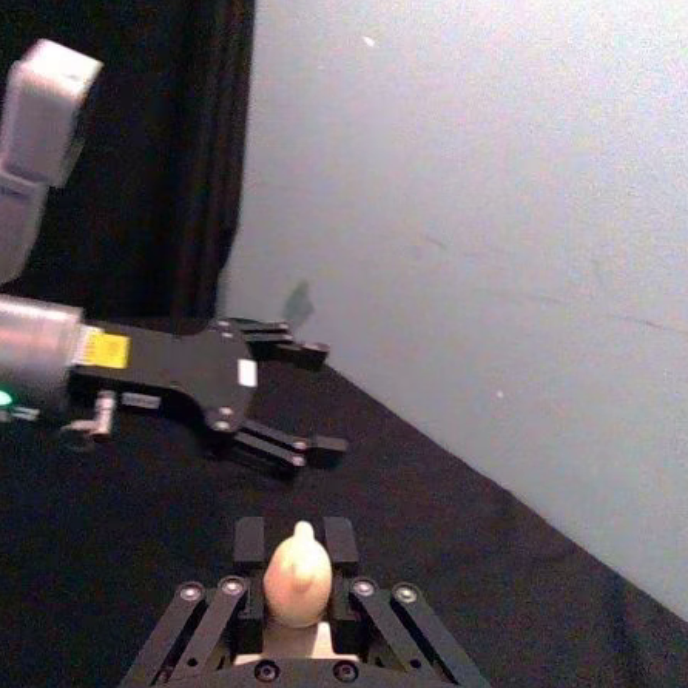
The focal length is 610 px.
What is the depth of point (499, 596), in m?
0.392
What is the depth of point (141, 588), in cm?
34.7
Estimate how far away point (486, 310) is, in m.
0.546
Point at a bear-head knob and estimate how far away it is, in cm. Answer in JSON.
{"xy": [298, 569], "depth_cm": 13.7}
